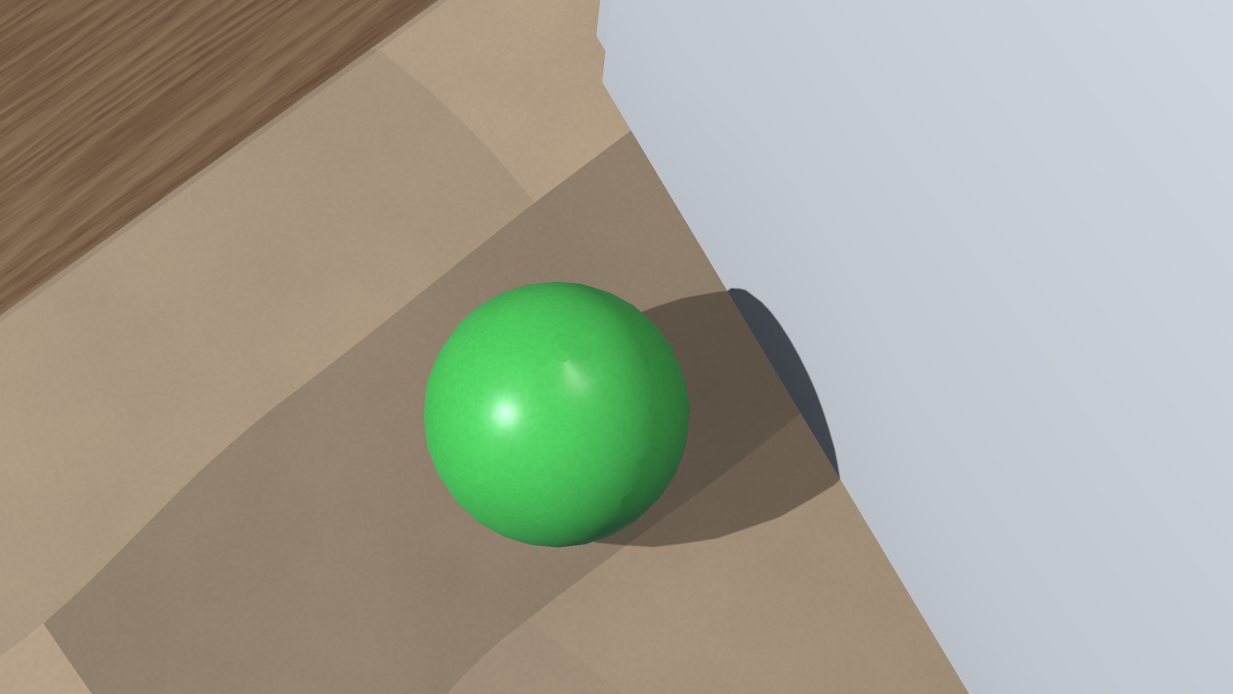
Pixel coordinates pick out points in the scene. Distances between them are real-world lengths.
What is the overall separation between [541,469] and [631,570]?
39 mm

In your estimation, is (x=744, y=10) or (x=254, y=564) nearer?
(x=744, y=10)

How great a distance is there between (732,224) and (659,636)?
70 mm

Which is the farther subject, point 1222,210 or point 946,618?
point 946,618

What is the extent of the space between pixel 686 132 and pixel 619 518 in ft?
0.23

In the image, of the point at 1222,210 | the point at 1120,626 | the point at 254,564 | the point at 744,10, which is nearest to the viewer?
the point at 1222,210

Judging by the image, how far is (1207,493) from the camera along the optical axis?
1.561 ft

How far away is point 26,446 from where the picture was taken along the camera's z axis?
0.61 meters

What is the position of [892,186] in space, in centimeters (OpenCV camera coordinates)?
(4.0, -2.3, 53.5)

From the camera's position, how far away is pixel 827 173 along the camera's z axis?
559mm

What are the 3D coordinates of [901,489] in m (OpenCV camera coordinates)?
(0.045, 0.023, 0.589)

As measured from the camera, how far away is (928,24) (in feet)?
1.63

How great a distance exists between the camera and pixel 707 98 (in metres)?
0.60

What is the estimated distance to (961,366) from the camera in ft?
1.77

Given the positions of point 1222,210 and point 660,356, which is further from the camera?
point 660,356

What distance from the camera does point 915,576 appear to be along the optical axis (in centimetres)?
60.1

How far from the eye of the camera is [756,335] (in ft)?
2.06

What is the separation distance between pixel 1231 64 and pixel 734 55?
6.56 inches

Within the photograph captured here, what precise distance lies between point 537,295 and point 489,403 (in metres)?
0.02

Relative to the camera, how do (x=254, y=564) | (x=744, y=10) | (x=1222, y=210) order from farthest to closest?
(x=254, y=564) > (x=744, y=10) > (x=1222, y=210)

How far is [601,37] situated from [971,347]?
0.14 m

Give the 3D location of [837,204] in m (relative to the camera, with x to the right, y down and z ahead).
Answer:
(0.034, -0.022, 0.560)

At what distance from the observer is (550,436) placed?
574 mm
